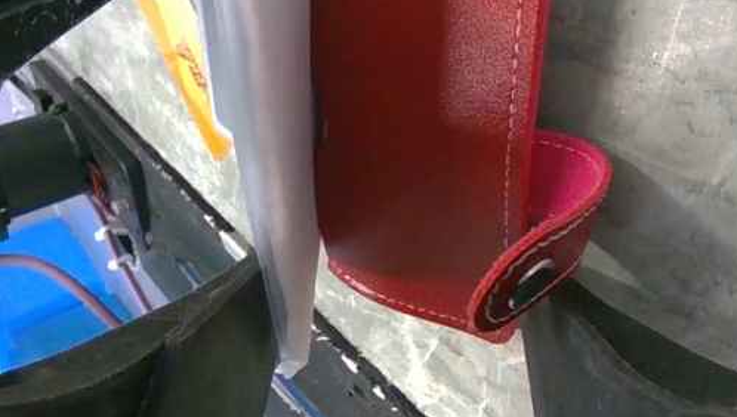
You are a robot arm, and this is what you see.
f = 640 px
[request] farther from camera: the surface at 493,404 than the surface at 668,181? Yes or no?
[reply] Yes
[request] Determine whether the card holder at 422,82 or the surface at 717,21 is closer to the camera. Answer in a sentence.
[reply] Between the card holder at 422,82 and the surface at 717,21, the one that comes first in depth is the surface at 717,21.
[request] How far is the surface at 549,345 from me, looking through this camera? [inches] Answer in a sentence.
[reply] In this image, the depth of the surface at 549,345 is roughly 4.1 inches.
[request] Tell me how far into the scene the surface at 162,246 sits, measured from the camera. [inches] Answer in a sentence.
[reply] From the lens, the surface at 162,246 is about 16.8 inches away.
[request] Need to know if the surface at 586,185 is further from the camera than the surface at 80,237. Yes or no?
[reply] No
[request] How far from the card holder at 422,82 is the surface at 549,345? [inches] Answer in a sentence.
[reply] The estimated distance from the card holder at 422,82 to the surface at 549,345 is 2.1 inches.
